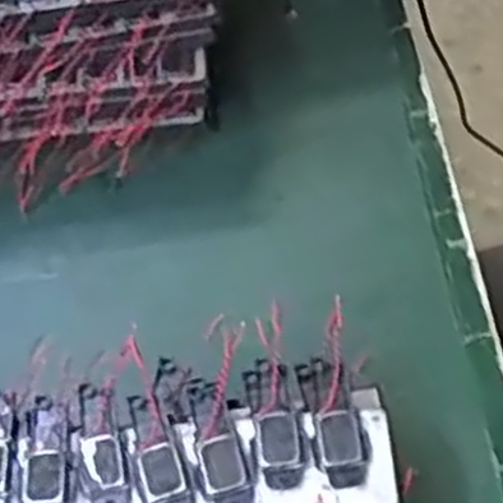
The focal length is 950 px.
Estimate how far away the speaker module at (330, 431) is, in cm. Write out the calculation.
Opposite edges: (320, 358), (350, 487)
True size ≈ 4.0 cm
Apparent size = √((350 − 320)² + (487 − 358)²) = 132 px
Depth = focal length × true size ÷ apparent size = 950 × 4.0 ÷ 132 = 28.8 cm
